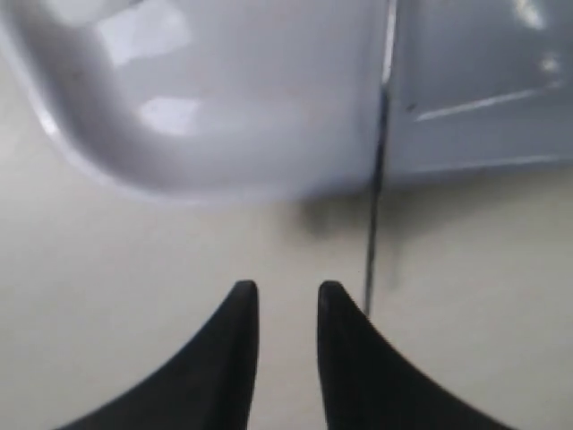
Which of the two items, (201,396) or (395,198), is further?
(395,198)

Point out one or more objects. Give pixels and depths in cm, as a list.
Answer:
- skewer (375, 179): 13.0 cm

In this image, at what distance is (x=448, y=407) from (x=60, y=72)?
0.338ft

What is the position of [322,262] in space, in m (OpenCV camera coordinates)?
(0.013, 0.023, 0.148)

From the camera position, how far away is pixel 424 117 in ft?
0.38

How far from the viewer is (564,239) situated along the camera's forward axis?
144 millimetres

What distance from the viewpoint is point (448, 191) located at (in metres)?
0.13

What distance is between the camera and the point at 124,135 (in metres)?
0.11

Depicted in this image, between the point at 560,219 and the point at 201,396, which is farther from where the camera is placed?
the point at 560,219

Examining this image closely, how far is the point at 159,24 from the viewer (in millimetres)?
101

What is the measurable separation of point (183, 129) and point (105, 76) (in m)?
0.02

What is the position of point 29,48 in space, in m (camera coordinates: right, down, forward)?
(-0.061, -0.035, 0.107)

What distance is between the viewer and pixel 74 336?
0.547 feet

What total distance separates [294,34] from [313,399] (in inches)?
6.08

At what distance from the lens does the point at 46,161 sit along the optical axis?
125 mm

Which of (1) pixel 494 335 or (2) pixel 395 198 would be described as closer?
(2) pixel 395 198

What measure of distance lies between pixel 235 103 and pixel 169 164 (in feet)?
0.08

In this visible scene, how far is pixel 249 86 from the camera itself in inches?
4.33
